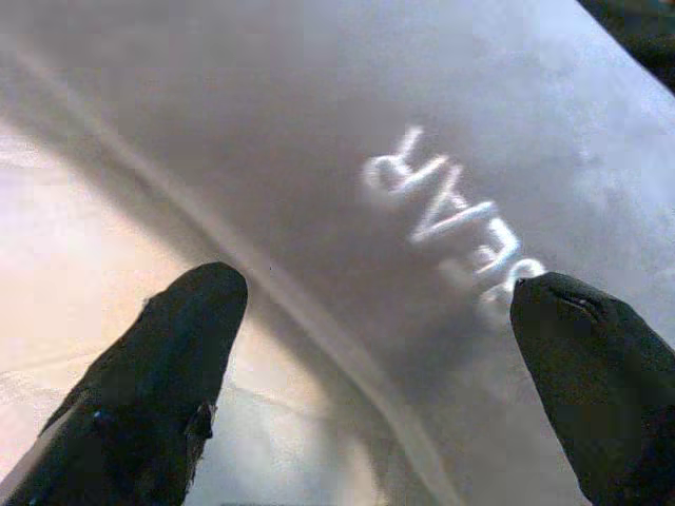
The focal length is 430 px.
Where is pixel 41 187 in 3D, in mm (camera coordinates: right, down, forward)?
(-143, -32, 200)

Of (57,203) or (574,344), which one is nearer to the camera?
(574,344)

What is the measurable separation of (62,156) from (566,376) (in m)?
0.234

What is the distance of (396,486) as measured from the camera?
8.18 inches

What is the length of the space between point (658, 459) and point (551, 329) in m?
0.028

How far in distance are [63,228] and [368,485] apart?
0.619 ft

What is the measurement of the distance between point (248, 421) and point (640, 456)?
160mm

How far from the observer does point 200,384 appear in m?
0.076

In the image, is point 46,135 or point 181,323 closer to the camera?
point 181,323

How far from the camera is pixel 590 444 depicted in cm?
7.2

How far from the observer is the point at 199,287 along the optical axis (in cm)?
8.5

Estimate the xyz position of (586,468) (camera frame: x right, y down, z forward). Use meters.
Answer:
(0.042, 0.037, 0.073)

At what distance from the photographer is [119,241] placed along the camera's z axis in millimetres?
201

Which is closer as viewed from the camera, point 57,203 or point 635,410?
point 635,410

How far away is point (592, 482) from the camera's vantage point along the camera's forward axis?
0.233 ft

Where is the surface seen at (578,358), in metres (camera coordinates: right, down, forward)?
(0.042, 0.019, 0.075)

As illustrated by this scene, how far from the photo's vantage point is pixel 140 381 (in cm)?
6.1

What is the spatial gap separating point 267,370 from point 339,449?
51 millimetres

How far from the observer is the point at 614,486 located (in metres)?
0.067

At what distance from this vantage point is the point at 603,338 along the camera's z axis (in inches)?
2.76
